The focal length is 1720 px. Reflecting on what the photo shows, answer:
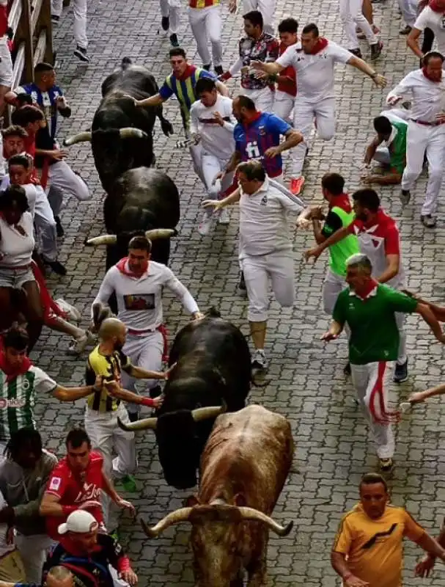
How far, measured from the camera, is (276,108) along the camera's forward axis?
869 inches

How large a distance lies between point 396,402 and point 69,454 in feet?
15.8

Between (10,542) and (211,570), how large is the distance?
1.66 m

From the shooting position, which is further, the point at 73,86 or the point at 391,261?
the point at 73,86

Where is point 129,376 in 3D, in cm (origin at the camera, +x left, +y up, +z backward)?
(89, -79, -1636)

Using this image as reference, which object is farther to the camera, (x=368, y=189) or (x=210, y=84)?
(x=210, y=84)

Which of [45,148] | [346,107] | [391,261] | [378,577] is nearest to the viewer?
[378,577]

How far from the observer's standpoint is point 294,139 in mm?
19000

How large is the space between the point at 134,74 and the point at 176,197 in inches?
127

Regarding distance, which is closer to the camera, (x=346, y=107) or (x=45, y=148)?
(x=45, y=148)

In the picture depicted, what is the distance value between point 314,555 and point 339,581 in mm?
437

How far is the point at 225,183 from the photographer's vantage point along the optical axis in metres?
20.6

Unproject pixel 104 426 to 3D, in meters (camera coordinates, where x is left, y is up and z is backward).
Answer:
(1.04, -1.17, -15.12)

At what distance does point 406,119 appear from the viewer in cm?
2122

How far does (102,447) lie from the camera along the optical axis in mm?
15211

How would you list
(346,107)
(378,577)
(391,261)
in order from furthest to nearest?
(346,107) > (391,261) > (378,577)

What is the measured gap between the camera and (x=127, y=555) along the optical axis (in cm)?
1508

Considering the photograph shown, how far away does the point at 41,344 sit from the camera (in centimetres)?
1859

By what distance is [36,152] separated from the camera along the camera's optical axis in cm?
1952

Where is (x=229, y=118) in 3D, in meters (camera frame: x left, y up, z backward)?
(-0.09, 2.06, -20.23)

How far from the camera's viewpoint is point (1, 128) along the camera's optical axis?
848 inches

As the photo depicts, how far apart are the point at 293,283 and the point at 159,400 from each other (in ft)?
11.3

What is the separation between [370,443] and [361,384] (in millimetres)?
970
